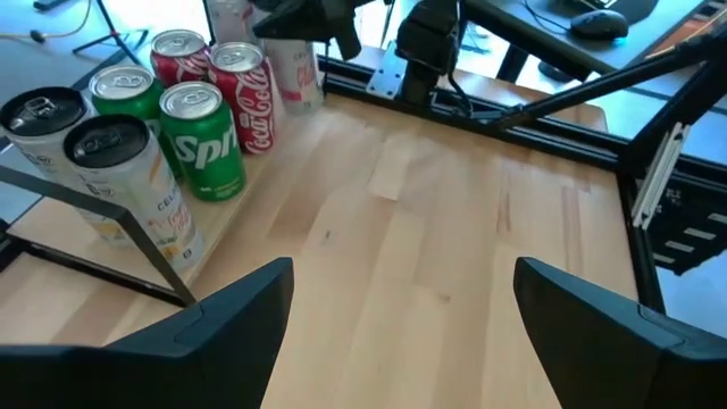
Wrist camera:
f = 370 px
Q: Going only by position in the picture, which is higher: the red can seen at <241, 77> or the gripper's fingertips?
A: In the picture, the red can seen at <241, 77> appears higher than the gripper's fingertips.
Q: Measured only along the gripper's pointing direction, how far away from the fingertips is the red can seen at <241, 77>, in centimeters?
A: The red can seen at <241, 77> is 30.8 cm ahead.
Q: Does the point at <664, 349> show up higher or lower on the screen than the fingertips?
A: In the 2D image, the point at <664, 349> appears lower than the fingertips.
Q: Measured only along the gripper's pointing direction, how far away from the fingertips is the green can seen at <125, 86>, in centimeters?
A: The green can seen at <125, 86> is 25.1 cm ahead.
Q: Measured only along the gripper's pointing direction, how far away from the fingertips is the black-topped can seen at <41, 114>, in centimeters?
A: The black-topped can seen at <41, 114> is 17.5 cm ahead.
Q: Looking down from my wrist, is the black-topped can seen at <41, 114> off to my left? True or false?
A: true
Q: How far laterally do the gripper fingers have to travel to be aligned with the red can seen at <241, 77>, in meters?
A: 0.142 m left, roughly.
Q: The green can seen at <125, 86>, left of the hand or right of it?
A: Left, no doubt.
